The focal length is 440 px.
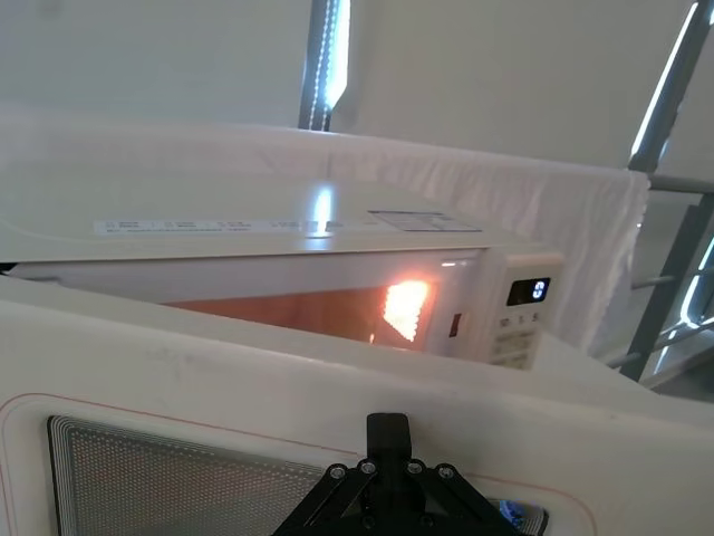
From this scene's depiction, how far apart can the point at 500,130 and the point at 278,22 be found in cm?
59.8

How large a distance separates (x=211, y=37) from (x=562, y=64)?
879mm

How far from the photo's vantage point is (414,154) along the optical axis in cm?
70.3

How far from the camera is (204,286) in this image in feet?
0.81

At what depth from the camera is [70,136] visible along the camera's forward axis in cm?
44.8

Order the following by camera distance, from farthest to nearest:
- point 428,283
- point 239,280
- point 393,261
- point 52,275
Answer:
point 428,283
point 393,261
point 239,280
point 52,275

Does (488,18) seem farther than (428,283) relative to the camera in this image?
Yes

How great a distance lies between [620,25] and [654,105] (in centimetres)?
44.5

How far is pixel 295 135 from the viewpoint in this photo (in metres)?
0.59

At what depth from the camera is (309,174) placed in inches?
23.76

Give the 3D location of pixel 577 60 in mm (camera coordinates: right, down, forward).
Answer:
(567, -542, 1146)

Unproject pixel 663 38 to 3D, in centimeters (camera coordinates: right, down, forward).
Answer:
(92.7, -70.4, 134.3)

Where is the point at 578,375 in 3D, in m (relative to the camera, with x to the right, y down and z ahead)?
(0.346, 0.171, 0.699)

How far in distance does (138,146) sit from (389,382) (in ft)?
1.45

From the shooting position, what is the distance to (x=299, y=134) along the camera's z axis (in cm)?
59.1

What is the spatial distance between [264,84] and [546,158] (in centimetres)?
82.9

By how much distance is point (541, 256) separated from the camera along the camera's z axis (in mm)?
380

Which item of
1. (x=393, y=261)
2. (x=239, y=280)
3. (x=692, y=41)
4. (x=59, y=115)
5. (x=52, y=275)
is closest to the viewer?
(x=52, y=275)

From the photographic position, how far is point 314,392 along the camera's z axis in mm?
167

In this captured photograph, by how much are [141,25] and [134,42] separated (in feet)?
0.09

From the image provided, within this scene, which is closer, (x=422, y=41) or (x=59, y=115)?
(x=59, y=115)

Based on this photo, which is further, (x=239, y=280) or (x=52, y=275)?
(x=239, y=280)

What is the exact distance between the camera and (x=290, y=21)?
0.74 meters
